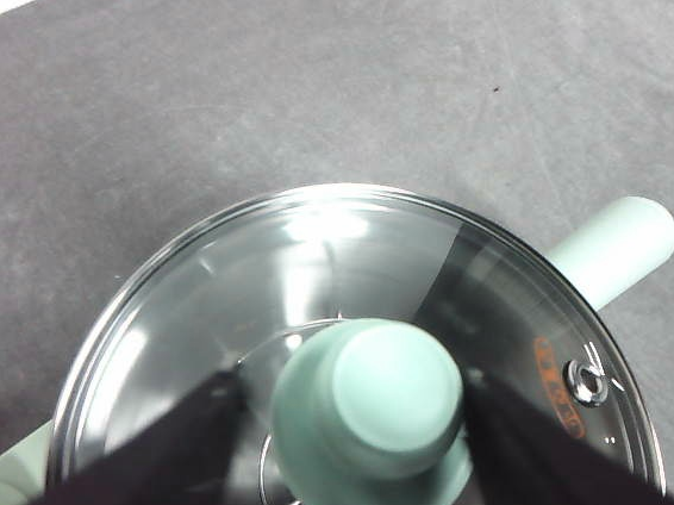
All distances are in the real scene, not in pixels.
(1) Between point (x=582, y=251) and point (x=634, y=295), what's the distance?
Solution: My estimate is 0.160 m.
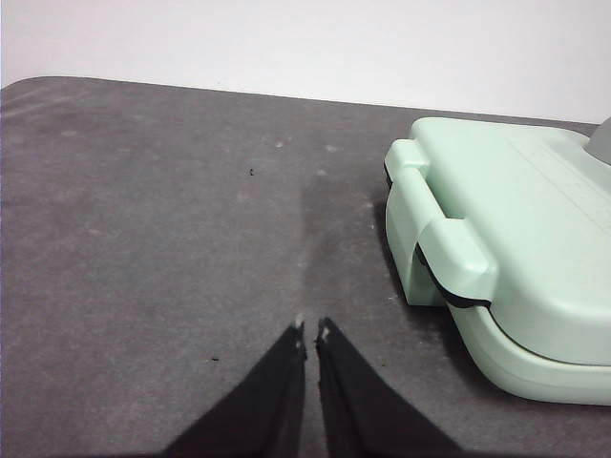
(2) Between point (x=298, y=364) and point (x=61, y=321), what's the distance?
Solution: My estimate is 0.227 m.
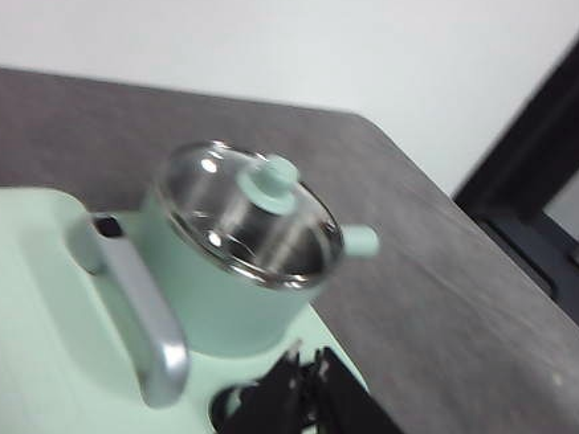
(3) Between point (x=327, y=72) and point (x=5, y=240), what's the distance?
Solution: My estimate is 0.764 m.
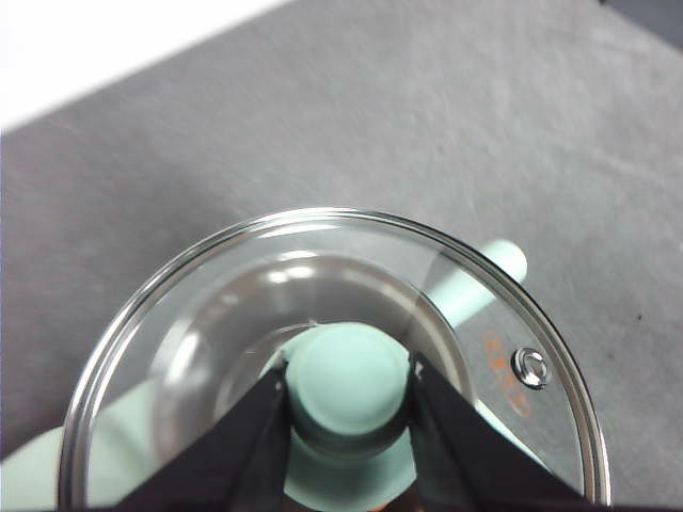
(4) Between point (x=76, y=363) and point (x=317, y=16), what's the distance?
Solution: My estimate is 0.467 m.
